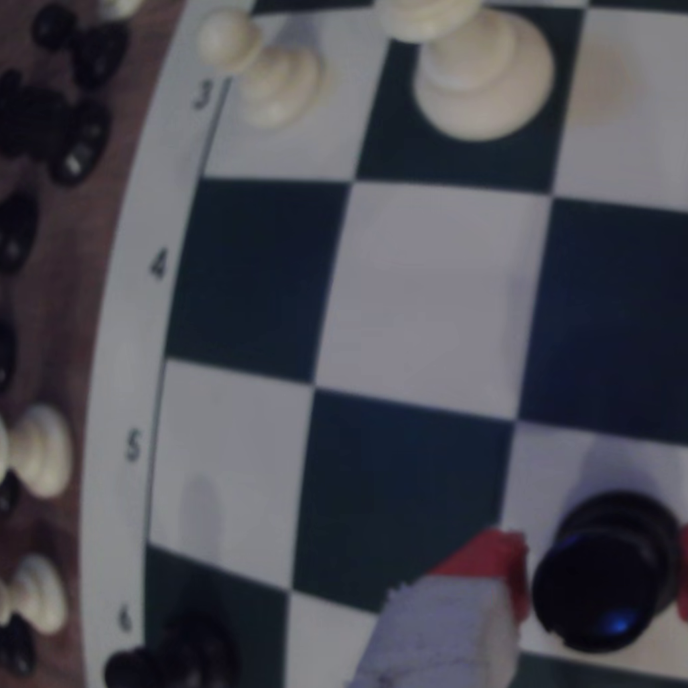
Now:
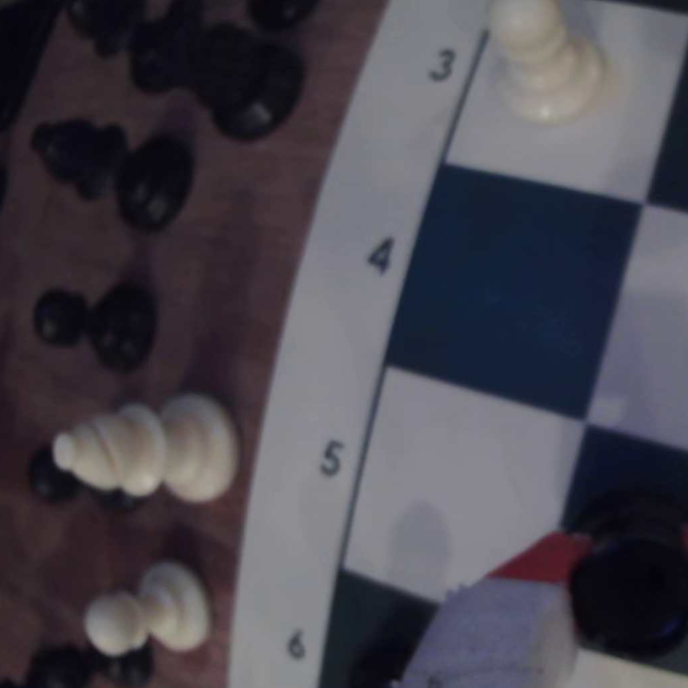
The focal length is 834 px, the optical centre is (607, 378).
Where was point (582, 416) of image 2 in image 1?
[311, 381]
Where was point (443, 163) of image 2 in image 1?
[202, 177]
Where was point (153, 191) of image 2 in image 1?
[8, 238]
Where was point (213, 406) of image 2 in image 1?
[53, 412]
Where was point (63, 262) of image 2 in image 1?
out of view
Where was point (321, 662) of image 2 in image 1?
[143, 632]
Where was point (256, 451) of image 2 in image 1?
[84, 449]
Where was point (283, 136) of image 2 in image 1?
[96, 178]
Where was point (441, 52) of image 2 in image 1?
[202, 84]
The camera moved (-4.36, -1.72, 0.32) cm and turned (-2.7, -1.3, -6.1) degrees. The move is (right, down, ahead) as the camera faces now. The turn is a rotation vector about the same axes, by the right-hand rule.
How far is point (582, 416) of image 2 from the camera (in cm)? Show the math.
Same point in image 1: (311, 381)
Lens distortion: too large to triangulate
Depth ~ 13.3 cm
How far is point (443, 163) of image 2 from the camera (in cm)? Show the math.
Same point in image 1: (202, 177)
Lens distortion: too large to triangulate
Depth ~ 13.8 cm
